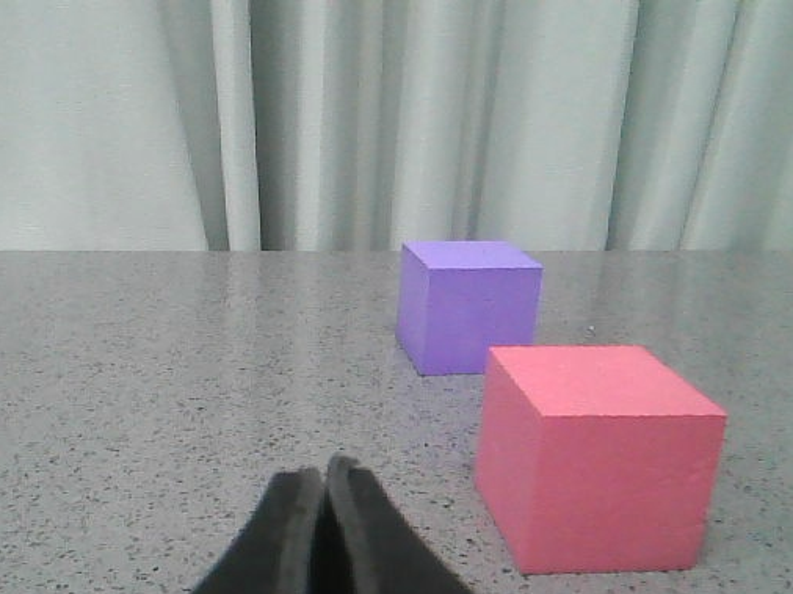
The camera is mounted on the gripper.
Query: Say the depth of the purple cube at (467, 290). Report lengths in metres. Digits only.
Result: 0.397
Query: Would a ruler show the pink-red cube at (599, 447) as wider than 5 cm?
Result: Yep.
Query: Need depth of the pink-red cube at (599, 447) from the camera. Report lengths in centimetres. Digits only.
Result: 24.2
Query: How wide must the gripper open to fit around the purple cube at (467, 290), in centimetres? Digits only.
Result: 7.9
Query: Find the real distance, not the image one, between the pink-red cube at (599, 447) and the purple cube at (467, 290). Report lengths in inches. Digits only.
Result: 6.5
